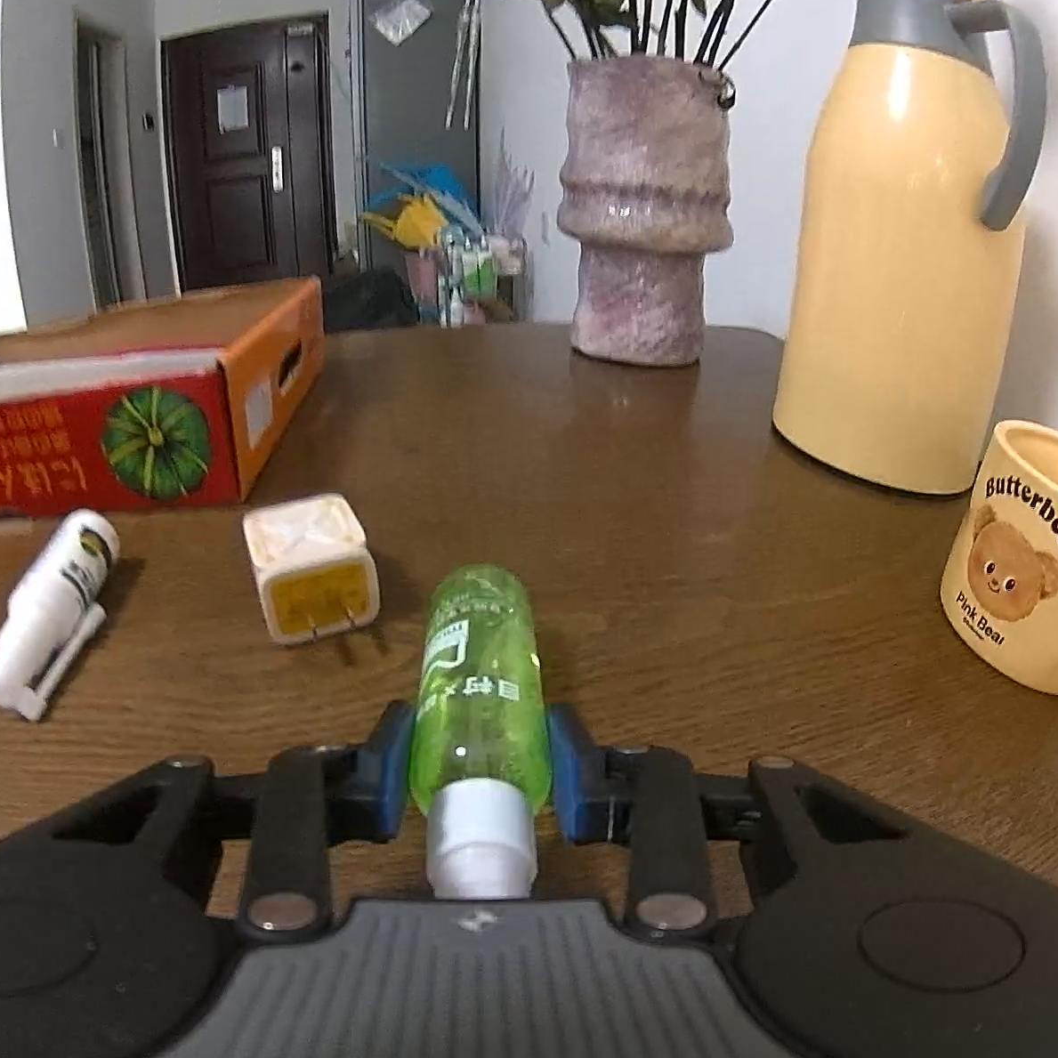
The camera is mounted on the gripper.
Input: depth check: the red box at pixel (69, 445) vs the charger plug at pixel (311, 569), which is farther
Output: The red box.
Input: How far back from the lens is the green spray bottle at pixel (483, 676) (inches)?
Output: 5 inches.
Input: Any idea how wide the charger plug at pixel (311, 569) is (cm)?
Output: 4 centimeters.
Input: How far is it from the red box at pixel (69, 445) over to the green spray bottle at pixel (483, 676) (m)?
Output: 0.26 meters.
